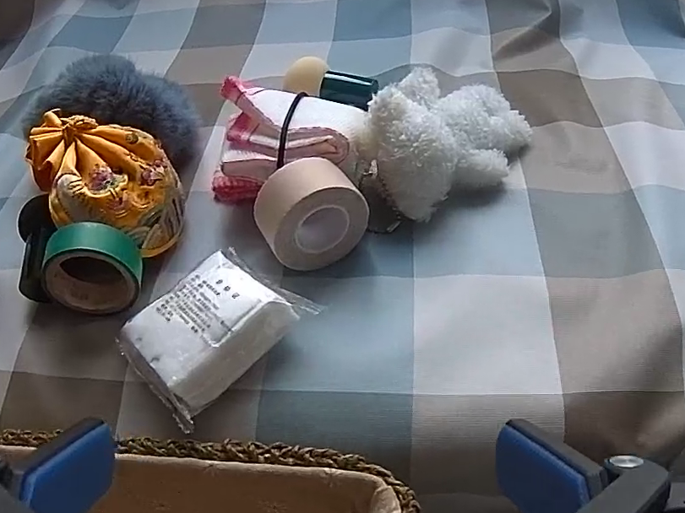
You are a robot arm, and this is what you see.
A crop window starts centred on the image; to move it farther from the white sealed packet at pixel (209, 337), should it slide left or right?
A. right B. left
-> A.
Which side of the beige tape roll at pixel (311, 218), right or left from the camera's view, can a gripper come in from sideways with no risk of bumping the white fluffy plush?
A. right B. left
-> B.
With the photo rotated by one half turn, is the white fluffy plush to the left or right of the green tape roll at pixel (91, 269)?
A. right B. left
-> B.
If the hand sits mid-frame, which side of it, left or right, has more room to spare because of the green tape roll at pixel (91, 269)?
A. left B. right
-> B.
